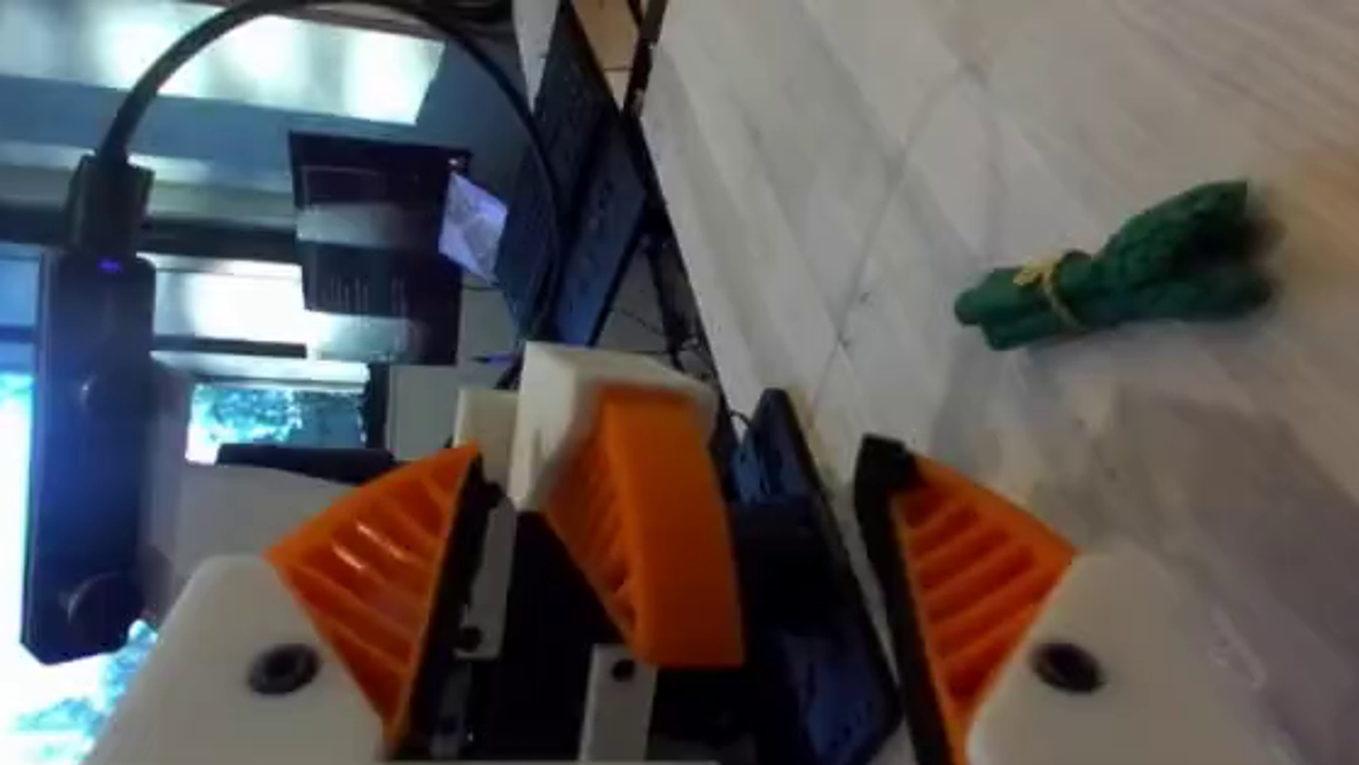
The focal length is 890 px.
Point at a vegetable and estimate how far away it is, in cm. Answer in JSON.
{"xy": [1131, 269], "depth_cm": 23.2}
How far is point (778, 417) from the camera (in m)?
0.488
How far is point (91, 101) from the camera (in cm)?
295.4
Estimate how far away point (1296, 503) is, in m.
0.214
